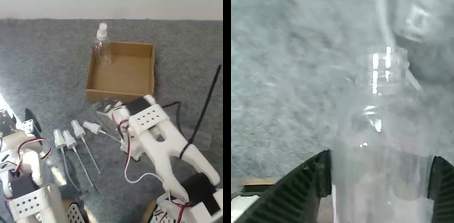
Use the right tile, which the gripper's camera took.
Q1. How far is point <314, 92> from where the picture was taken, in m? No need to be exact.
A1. 0.16 m

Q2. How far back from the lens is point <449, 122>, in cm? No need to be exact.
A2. 16 cm

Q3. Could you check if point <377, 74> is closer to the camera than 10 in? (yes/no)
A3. yes

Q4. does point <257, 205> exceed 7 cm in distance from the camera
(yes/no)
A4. yes

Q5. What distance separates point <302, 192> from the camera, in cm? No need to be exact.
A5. 11 cm

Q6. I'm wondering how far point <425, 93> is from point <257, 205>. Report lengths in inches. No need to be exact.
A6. 4 in

